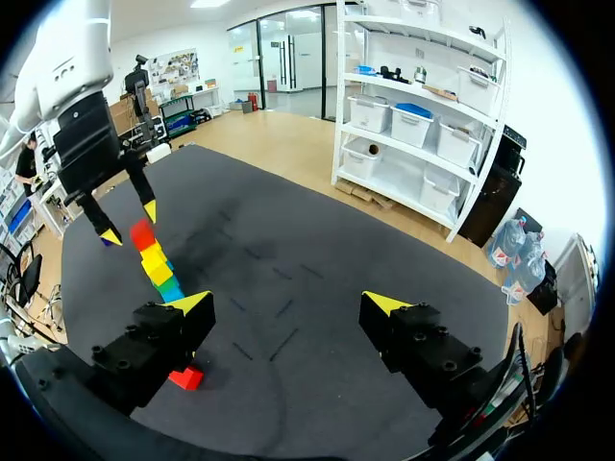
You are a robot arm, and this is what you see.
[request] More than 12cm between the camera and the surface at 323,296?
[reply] yep
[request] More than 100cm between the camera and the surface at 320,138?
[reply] yep
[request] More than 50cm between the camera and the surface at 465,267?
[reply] nope
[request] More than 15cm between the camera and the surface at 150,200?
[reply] yep
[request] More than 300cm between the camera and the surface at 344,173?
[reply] nope
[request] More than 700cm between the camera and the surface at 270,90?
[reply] nope
